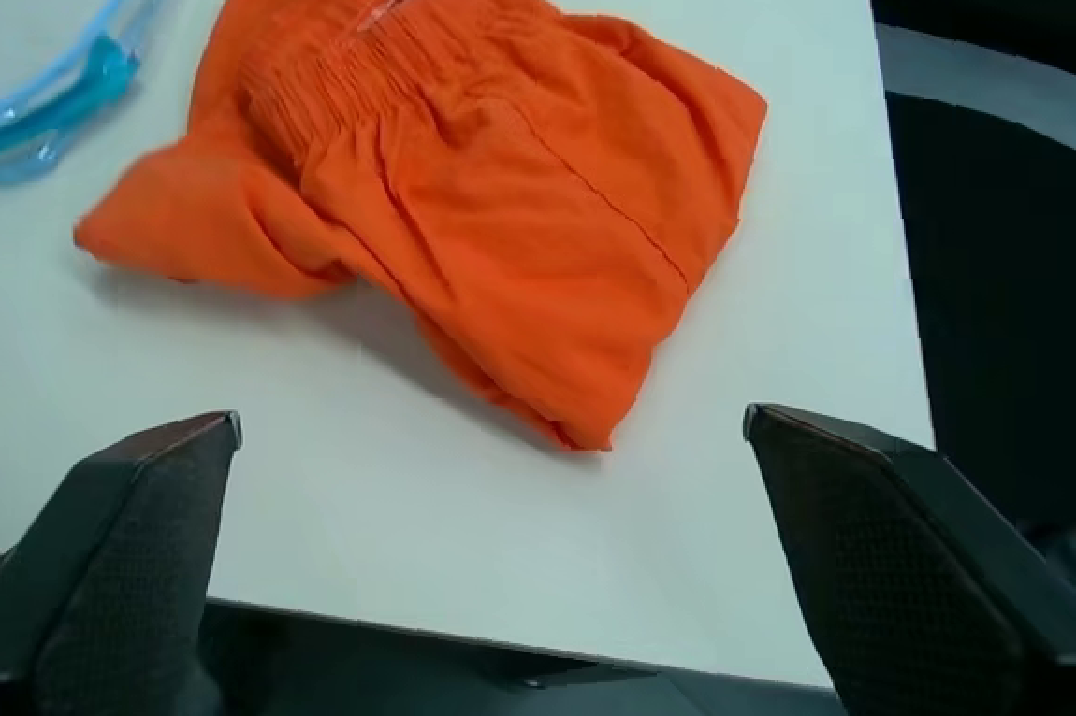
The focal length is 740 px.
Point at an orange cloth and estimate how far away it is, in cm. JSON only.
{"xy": [524, 167], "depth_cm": 25.0}
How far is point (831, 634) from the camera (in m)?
0.082
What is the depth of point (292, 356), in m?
0.251
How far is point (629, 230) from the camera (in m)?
0.246
